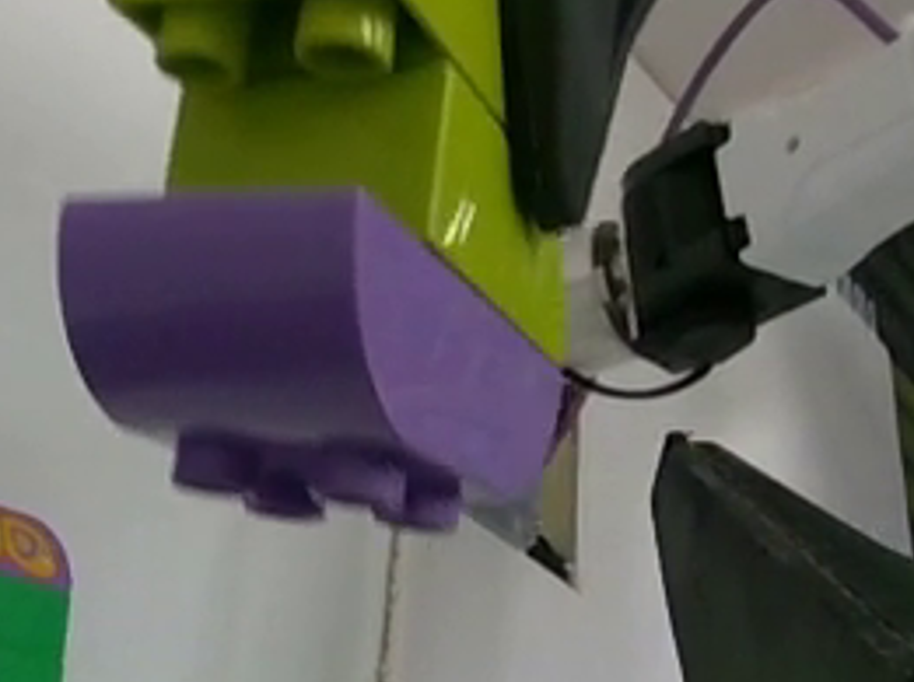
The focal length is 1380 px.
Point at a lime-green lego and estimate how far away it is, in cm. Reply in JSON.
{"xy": [327, 26], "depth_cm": 12.9}
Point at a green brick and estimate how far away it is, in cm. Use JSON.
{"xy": [15, 613], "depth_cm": 37.8}
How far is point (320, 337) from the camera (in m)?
0.119
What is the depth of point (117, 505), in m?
0.458
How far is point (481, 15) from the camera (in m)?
0.144
